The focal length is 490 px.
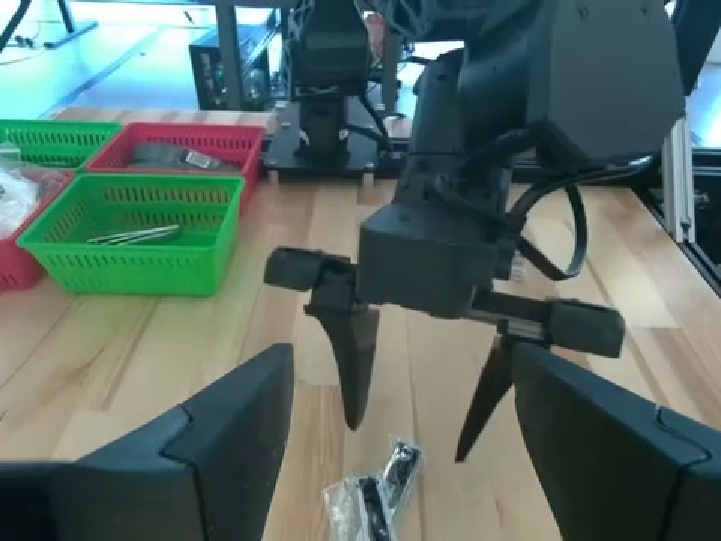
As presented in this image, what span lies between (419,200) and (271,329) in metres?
0.191

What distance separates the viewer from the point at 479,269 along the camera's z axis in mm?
183

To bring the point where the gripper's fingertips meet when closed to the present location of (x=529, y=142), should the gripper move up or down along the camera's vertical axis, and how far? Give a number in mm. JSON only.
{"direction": "up", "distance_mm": 69}

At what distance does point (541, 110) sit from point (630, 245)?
36.9 centimetres

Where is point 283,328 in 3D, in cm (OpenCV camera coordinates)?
(-6.0, 4.5, 37.7)

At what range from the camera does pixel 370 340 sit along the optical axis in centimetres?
27.7

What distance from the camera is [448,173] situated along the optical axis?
0.232 metres

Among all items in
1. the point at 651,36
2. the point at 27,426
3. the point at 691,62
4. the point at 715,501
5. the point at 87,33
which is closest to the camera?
the point at 715,501

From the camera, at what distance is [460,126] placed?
22.8 cm

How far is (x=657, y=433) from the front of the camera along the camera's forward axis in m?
0.065

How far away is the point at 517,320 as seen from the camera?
0.234 m

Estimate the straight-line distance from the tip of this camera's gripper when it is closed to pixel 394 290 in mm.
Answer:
85

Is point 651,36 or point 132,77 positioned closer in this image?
point 651,36

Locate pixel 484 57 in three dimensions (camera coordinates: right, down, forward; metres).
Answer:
(0.051, -0.087, 0.197)

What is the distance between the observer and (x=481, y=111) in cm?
20.4

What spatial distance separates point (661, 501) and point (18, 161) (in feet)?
1.664

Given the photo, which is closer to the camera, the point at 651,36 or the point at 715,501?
the point at 715,501

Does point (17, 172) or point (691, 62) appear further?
point (691, 62)

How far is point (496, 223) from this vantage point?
205mm

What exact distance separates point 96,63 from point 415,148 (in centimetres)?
405.7

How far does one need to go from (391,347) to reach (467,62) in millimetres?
214

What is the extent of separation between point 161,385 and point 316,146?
317 millimetres

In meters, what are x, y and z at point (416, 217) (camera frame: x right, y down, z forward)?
(0.024, -0.023, 0.208)

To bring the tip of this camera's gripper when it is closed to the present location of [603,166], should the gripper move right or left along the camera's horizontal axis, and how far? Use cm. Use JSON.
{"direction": "right", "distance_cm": 7.5}

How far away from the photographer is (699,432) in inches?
2.58

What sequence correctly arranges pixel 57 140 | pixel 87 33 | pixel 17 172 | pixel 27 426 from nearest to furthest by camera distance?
pixel 27 426 < pixel 17 172 < pixel 57 140 < pixel 87 33

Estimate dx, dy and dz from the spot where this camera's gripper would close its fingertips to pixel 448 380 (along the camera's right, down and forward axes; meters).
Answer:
(0.050, 0.057, 0.231)
